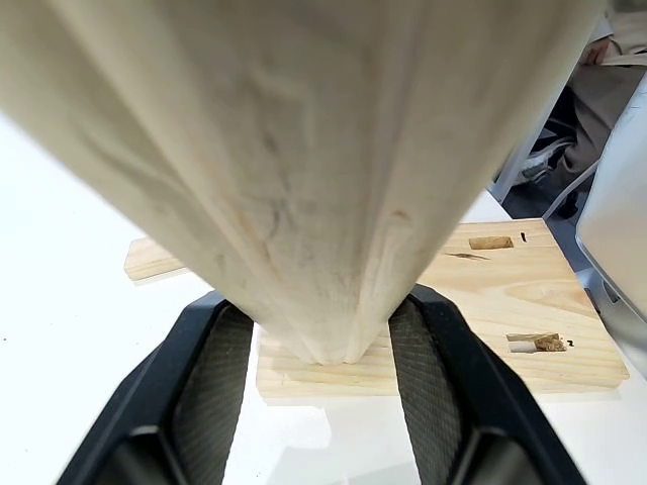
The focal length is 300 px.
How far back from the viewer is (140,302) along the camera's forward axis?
259 millimetres

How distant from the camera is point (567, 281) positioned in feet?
0.602

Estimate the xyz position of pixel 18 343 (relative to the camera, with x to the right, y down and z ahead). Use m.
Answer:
(-0.242, 0.062, 0.241)

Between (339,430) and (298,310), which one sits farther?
(339,430)

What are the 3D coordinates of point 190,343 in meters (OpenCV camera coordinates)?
(-0.027, 0.016, 0.063)

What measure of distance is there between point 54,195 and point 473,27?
44.2cm

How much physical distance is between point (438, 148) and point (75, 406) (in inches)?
11.04

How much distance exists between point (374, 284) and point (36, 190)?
44.3cm

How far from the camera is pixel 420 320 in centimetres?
6.9

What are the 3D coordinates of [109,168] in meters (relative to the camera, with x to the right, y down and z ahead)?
(-0.029, -0.013, 0.042)

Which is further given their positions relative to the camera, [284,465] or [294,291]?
[284,465]

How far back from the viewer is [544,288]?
0.179m

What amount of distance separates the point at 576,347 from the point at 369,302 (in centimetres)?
15.1

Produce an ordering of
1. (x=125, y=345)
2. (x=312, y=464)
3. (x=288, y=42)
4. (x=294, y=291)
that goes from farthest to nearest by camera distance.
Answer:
(x=125, y=345)
(x=312, y=464)
(x=294, y=291)
(x=288, y=42)

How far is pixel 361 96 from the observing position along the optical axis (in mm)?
35

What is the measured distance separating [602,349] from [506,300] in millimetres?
49

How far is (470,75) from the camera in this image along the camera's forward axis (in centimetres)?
3.4

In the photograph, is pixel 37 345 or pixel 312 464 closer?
pixel 312 464

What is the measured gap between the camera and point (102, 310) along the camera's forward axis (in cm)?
25.5

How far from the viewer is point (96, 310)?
256mm

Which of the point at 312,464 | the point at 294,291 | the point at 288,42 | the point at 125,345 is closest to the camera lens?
the point at 288,42

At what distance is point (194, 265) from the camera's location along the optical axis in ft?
0.191

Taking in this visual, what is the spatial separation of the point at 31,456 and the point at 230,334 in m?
0.235
